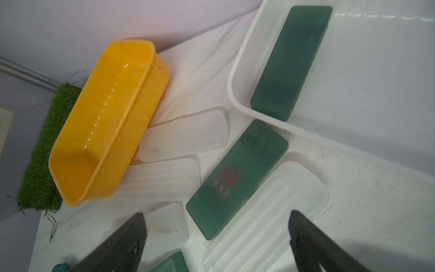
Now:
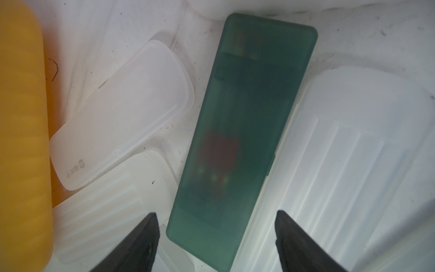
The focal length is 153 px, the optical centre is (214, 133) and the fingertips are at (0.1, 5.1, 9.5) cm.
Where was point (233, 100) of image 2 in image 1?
[245, 155]
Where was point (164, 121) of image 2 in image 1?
[208, 149]
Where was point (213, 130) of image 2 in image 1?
[229, 164]
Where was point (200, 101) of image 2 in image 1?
[230, 148]
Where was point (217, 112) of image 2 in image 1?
[235, 157]
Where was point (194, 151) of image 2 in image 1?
[216, 170]
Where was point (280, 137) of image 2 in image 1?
[259, 181]
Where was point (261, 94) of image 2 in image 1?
[257, 158]
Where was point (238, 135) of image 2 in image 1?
[240, 172]
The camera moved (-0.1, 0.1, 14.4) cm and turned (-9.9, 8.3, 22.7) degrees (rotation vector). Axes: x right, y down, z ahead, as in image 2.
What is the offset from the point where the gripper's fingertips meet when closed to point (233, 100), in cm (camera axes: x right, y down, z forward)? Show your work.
Match in image 1: (245, 155)
Lens distortion: small, but non-square pixels can throw off triangulation
Estimated depth ≈ 13.0 cm
Right of the camera ≈ 1.6 cm
Down from the camera ≈ -2.6 cm
From the fingertips = (right, down, depth) − fingertips = (1.6, -2.6, 13.0) − (0.1, 5.1, 9.5) = (1.5, -7.7, 3.5) cm
Between the fingers? no
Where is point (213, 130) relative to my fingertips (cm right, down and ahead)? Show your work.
Match in image 1: (229, 164)
Lens distortion: small
With the camera's turn undone = (229, 164) rotated by (9.9, -8.3, -22.7) degrees = (213, 134)
Parallax in y = 134 − 130 = 4 px, too small to triangulate
Estimated depth ≈ 13.7 cm
Right of the camera = (x − centre x) × depth ÷ focal length = (213 − 214) × 13.7 ÷ 153 = -0.1 cm
Down from the camera = (y − centre y) × depth ÷ focal length = (130 − 133) × 13.7 ÷ 153 = -0.3 cm
From the fingertips = (right, down, depth) − fingertips = (-0.1, -0.3, 13.7) − (0.1, 5.1, 9.5) = (-0.2, -5.4, 4.2) cm
Between the fingers? no
